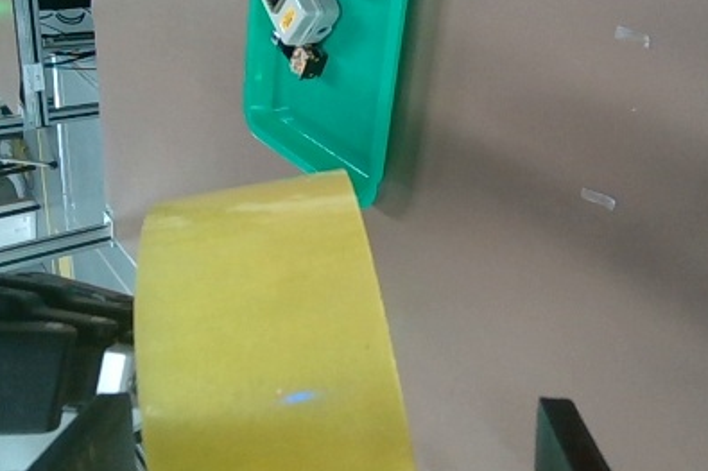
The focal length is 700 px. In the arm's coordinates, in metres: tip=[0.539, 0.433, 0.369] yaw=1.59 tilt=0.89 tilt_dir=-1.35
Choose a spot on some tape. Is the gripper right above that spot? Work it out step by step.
Tape: pixel (278, 445)
Spot straight below the gripper: (342, 414)
Gap right in the picture ≈ 0.002 m
Gap up in the picture ≈ 0.002 m
Picture right, in the arm's axes = (cos(yaw), sin(yaw)) = (cos(1.59), sin(1.59)) = (-0.019, 1.000)
Picture up, in the arm's axes = (-sin(yaw), cos(yaw)) = (-1.000, -0.019)
Move = gap right * picture right + gap up * picture up = 0.002 * (-0.019, 1.000) + 0.002 * (-1.000, -0.019) = (-0.002, 0.002) m
New position = tip + move = (0.539, 0.433) + (-0.002, 0.002) = (0.537, 0.435) m
Distance to move = sqrt((-0.002)^2 + 0.002^2) = 0.003 m
Lined up (within 0.02 m)? 0.003 < 0.02, so yes
